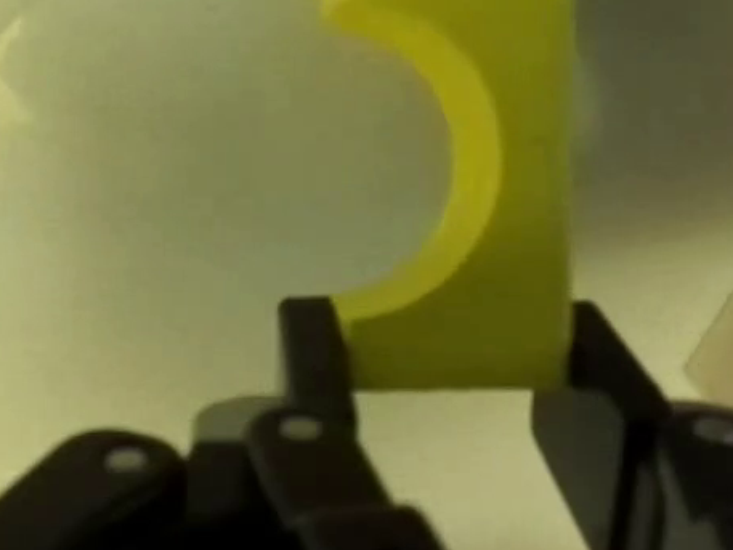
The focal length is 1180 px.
- Between the yellow block at <531, 175> and the point at <438, 470>, what's the distance, in mm?
- ~102 mm
- Between the point at <385, 300> and the point at <579, 425>, what's the distance, in mm?
- ~29 mm
- Between the point at <491, 502> and the point at <547, 180>, what's the distance, in mm?
- ~110 mm
- Between the point at <319, 268> and the point at <716, 92>, what's the distance, in mm?
- ~77 mm
- Give me the depth of the yellow block at <531, 175>. Report lengths in mm.
- ~154 mm
- Report the depth value at the point at <319, 268>. Report lengths in mm.
- ~218 mm
- I'd like the distance from the camera to the point at <716, 92>. Report lengths in mm.
- ~217 mm
